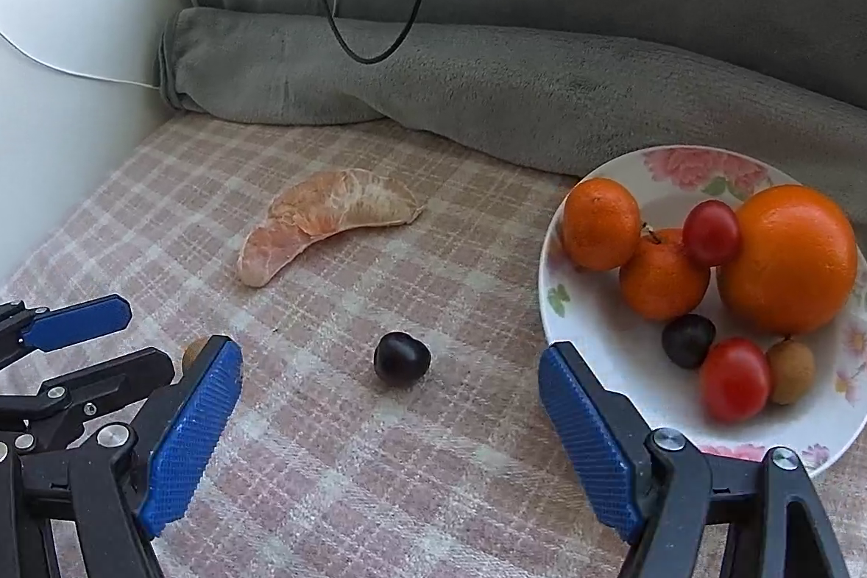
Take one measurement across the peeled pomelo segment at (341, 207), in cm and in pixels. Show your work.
Actual size ≈ 9.8 cm
Edges: (241, 251), (399, 182)
Size in pixels = √((399 − 241)² + (251 − 182)²) = 172 px
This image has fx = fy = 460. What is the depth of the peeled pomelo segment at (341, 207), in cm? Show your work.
Depth = focal length × actual size / size in pixels = 460 × 9.8 / 172 = 26.2 cm
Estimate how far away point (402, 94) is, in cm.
28.0
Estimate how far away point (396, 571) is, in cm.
13.1
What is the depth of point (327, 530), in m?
0.146
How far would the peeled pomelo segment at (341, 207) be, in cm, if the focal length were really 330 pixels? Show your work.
Depth = focal length × actual size / size in pixels = 330 × 9.8 / 172 = 18.8 cm
